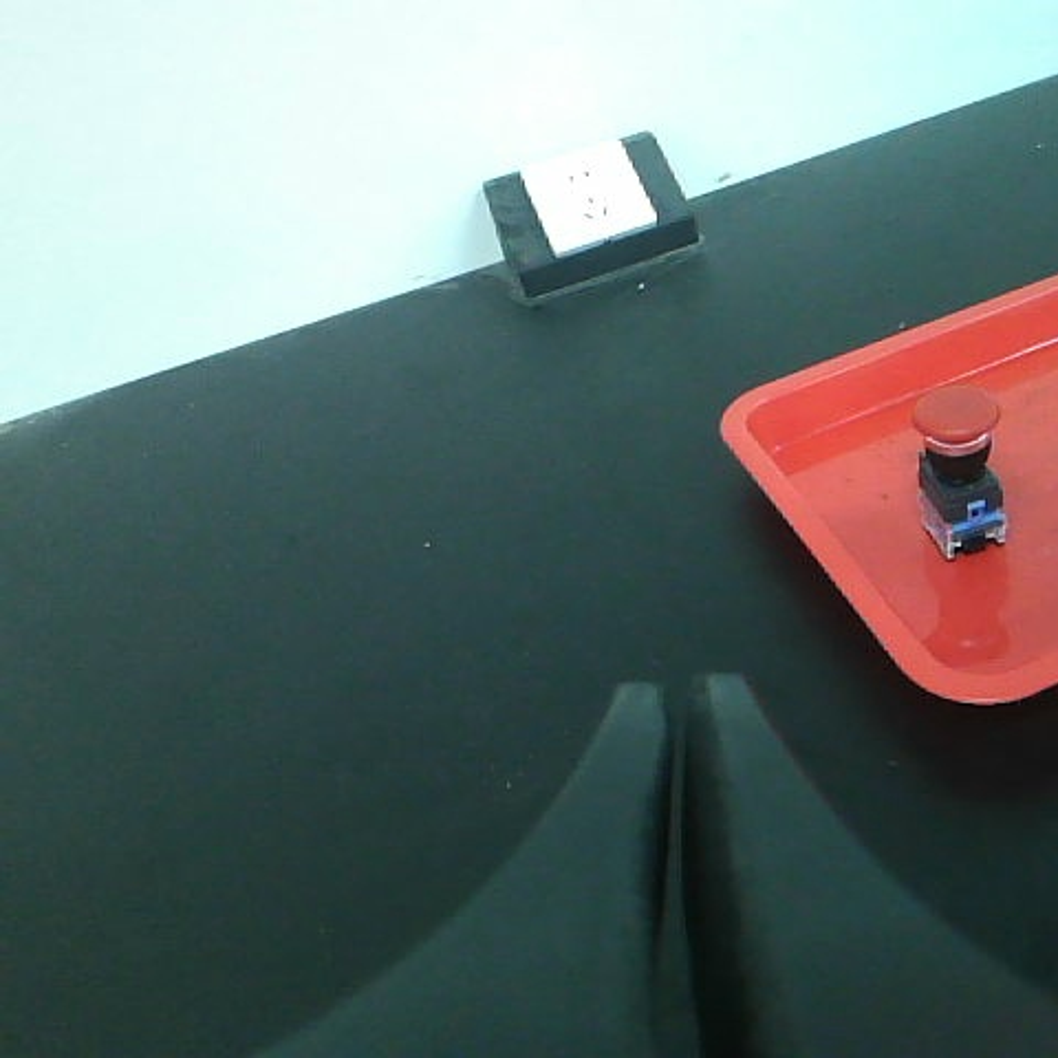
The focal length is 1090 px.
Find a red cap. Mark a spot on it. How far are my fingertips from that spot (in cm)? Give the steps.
Where the fingertips would meet: at (685, 750), depth ≈ 12.0 cm
Red cap: at (957, 417), depth ≈ 48.1 cm
Ahead = object depth − fingertip depth = 48.1 − 12.0 = 36.1 cm
Right of the fingertips ≈ 12.1 cm
Down from the fingertips ≈ -5.7 cm
Straight-line distance = √(ahead² + right² + down²) = √(36.1² + 12.1² + (-5.7)²) = 38.5 cm
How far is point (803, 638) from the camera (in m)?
0.498
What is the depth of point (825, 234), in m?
0.836
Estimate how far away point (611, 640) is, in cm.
52.4
